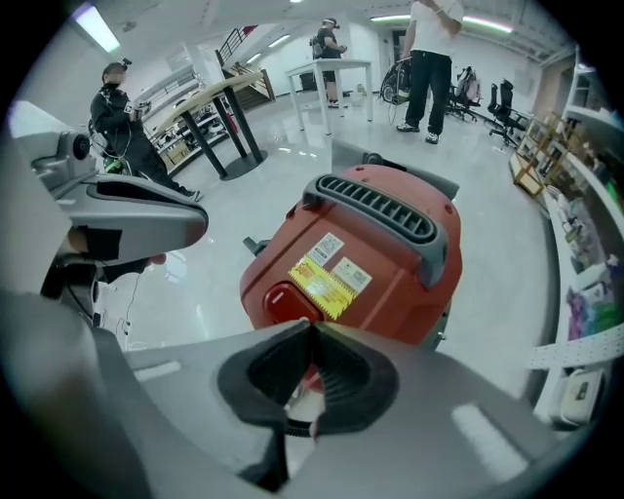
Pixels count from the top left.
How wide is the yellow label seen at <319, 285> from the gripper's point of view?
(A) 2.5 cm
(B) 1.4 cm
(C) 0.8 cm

(A)

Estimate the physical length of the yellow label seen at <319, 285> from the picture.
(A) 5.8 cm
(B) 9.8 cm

(A)

